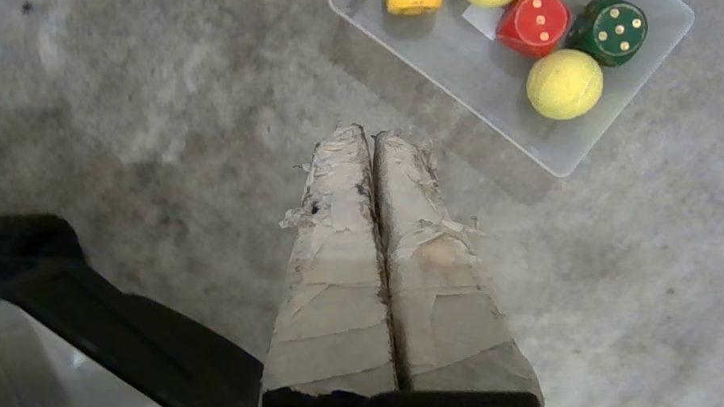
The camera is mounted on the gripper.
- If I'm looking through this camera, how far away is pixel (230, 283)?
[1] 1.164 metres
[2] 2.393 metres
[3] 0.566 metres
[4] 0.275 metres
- 3
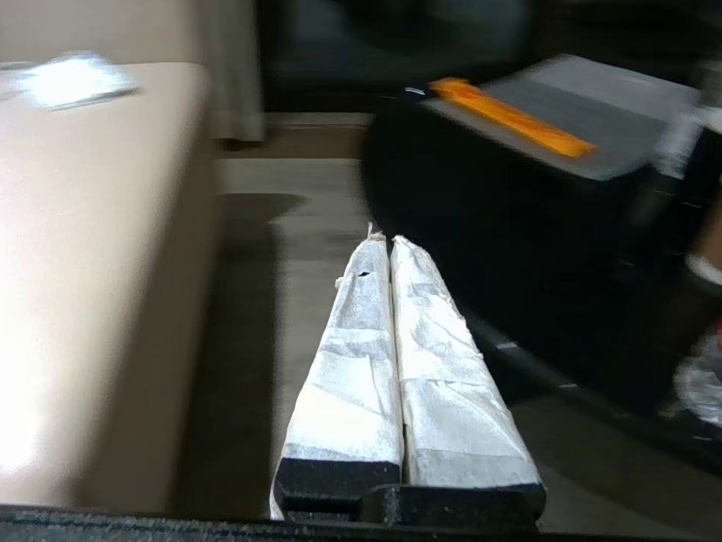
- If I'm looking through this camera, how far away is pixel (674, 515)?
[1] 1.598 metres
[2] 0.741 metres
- 2
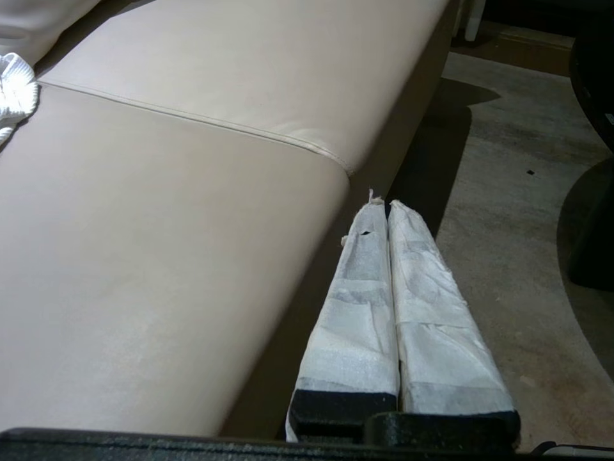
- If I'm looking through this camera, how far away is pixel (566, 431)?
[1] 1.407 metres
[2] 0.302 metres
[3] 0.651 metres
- 3
